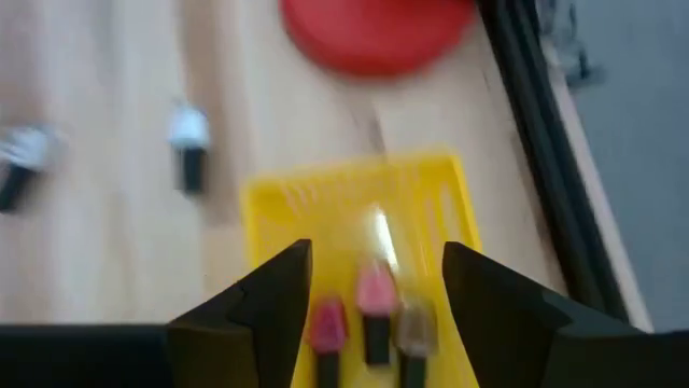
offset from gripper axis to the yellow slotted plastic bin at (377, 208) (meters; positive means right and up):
(0.010, -0.031)
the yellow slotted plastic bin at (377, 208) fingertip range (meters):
0.117
